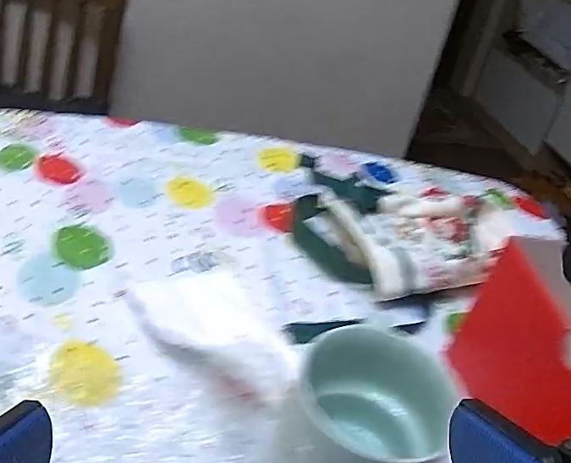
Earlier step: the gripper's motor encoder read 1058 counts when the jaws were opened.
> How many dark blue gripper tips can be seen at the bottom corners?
Two
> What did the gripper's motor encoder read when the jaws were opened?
1058 counts
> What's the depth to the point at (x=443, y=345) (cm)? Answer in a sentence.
The distance from the camera to the point at (x=443, y=345) is 43 centimetres.
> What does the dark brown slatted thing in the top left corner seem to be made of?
Wood
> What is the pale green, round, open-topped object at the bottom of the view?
It looks like a cup.
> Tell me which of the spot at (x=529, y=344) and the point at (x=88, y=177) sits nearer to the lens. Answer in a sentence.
In this photo, of the spot at (x=529, y=344) and the point at (x=88, y=177), the one closer to the camera is the spot at (x=529, y=344).
